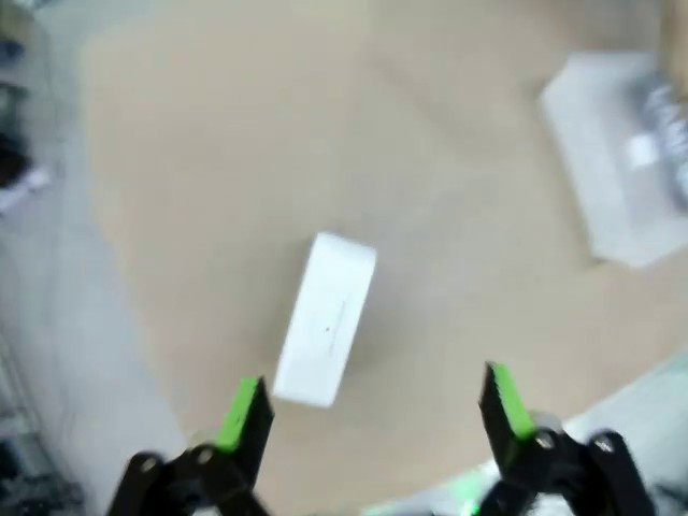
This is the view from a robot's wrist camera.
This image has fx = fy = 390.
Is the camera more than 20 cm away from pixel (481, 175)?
Yep
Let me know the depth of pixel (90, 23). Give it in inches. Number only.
41.6
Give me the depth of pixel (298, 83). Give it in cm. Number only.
35.0
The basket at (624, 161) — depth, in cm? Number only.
37.6
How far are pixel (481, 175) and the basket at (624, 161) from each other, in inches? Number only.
8.2
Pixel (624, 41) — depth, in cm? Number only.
37.9
